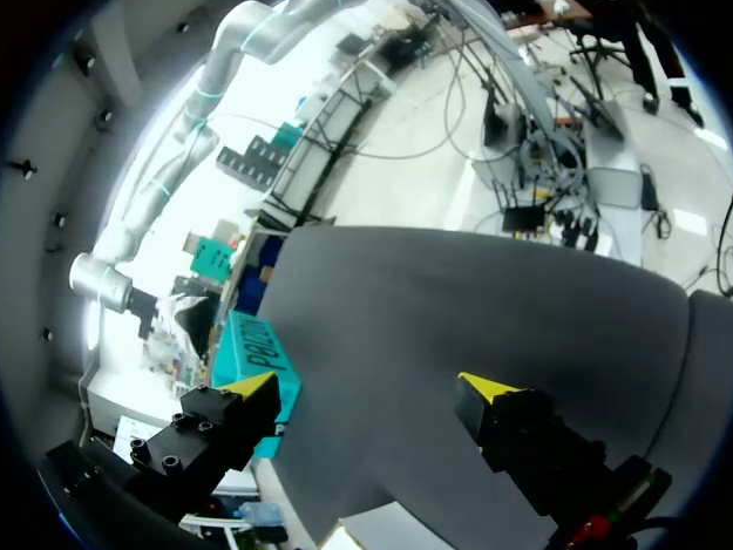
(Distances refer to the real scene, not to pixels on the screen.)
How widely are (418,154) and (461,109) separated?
60.9cm

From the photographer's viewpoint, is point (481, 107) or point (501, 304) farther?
point (481, 107)

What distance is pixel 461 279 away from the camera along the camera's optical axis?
32.5 cm

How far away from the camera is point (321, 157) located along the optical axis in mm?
3267

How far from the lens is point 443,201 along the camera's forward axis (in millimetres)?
1528

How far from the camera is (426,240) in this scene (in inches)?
15.87

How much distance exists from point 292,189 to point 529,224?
2999 mm

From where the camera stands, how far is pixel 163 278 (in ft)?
7.813

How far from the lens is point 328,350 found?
0.503m

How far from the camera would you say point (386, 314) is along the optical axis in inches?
16.22

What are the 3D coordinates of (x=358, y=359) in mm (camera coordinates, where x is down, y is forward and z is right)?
(150, 423, -15)

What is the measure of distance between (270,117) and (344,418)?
3.409m

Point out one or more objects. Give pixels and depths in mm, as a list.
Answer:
- shoebox [257,354]: 564 mm

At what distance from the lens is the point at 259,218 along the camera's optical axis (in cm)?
247.5

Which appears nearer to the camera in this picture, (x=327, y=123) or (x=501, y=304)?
(x=501, y=304)

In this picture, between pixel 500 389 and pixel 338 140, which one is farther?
pixel 338 140

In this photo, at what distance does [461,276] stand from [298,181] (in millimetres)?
3306

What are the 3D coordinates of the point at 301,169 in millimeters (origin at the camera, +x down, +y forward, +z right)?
(-1476, 3160, -898)
